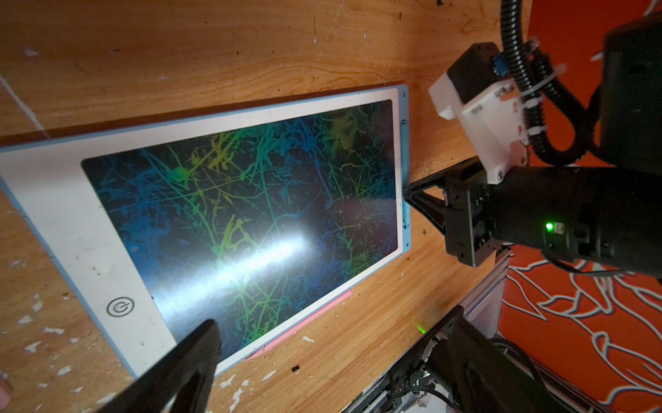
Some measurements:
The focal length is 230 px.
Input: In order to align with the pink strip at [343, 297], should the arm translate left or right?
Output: Right
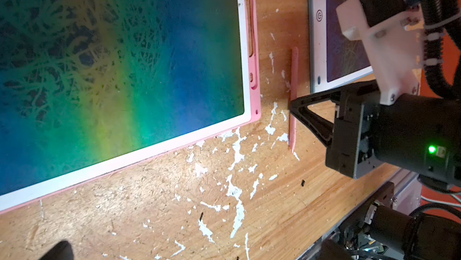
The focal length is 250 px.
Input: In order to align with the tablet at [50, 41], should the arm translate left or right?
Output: Left
